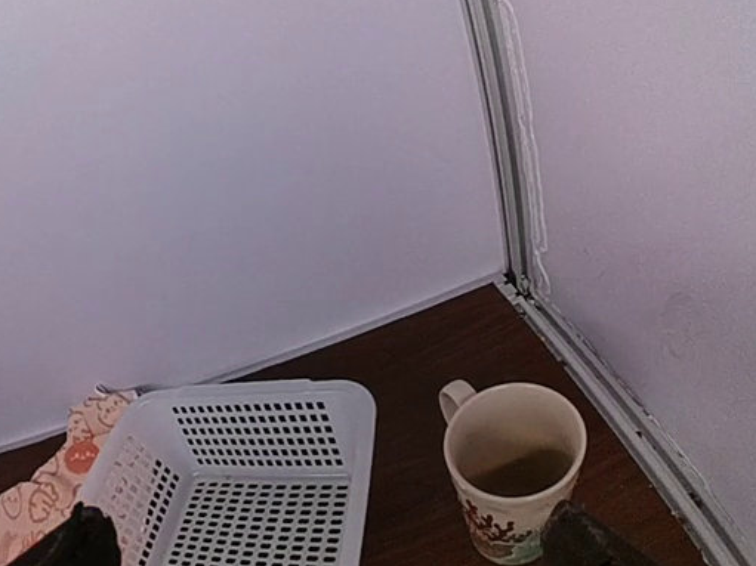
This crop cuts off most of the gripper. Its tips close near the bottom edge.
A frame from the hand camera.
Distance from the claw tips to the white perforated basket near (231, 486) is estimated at 43.6 centimetres.
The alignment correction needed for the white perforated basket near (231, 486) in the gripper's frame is 9.4 centimetres to the left and 31.0 centimetres down.
